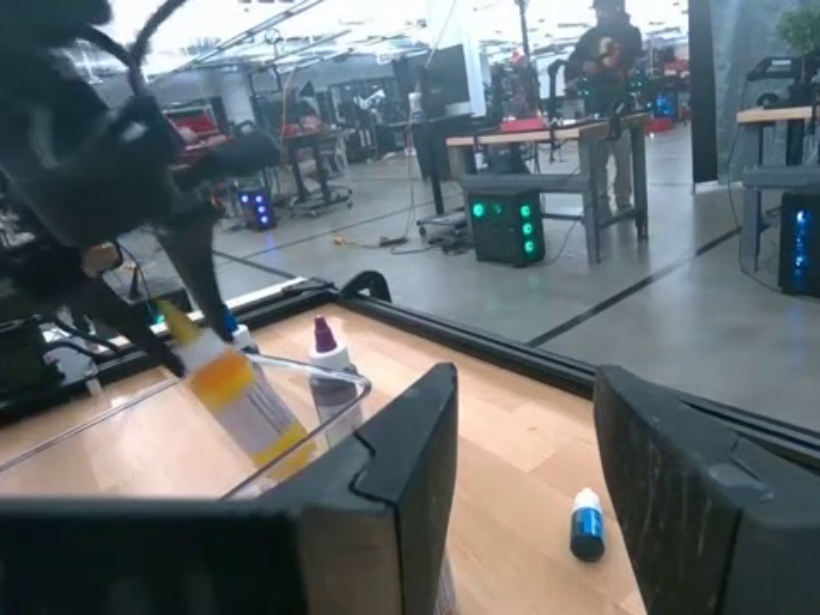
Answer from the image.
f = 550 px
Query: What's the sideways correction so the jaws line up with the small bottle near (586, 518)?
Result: 5.6 centimetres right, approximately.
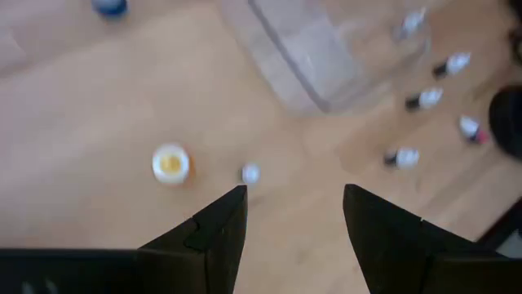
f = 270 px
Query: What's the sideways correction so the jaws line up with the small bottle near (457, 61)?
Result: 26.5 centimetres right, approximately.
